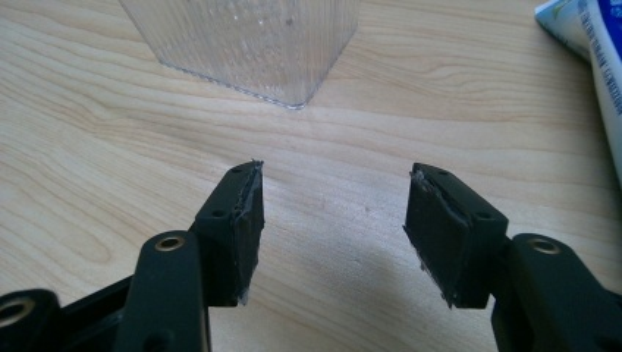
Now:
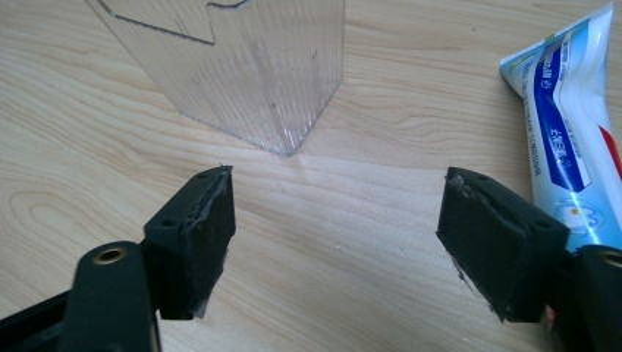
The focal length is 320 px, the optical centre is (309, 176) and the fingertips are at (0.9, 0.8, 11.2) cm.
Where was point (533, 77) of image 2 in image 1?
[597, 7]
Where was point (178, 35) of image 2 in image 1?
out of view
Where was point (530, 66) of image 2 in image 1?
[586, 0]
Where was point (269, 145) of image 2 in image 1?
[274, 98]
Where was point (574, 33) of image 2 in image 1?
out of view
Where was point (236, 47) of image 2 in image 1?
out of view
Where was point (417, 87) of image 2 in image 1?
[444, 36]
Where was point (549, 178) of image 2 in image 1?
out of view
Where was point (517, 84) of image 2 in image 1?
[567, 25]
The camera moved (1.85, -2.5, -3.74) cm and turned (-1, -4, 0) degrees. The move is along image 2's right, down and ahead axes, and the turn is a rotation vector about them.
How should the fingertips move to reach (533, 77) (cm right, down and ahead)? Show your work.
Match in image 1: (597, 7)
Lens distortion: small
Corrected for the turn = (597, 7) rotated by (1, 4, 0) degrees = (643, -12)
Shift in x = 643 - 533 = 110 px
Pixels from centre = 643 - 309 = 334 px
Depth = (focal length × move right - pixels from centre × move ahead) / shift = (320 × 1.85 - 334 × (-3.74)) / 110 = (592 - (-1249.16)) / 110 = 1841.16 / 110 = 16.7 cm
Right of the camera ≈ 11.8 cm
Down from the camera ≈ -5.3 cm
From the fingertips = (right, down, depth) - fingertips = (11.8, -5.3, 16.7) - (0.9, 0.8, 11.2) = (10.9, -6.1, 5.5) cm
Would the fingertips close on that exact spot? no
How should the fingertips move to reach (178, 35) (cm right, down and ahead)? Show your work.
Match in image 1: out of view, so can't triangulate
Estimated depth ≈ 13.8 cm
Right of the camera = (x - centre x) × depth / focal length = (178 - 309) × 13.8 / 320 = -5.6 cm
Down from the camera = (y - centre y) × depth / focal length = (35 - 176) × 13.8 / 320 = -6.1 cm
From the fingertips = (right, down, depth) - fingertips = (-5.6, -6.1, 13.8) - (0.9, 0.8, 11.2) = (-6.5, -6.9, 2.6) cm
Would the fingertips close on that exact spot? no
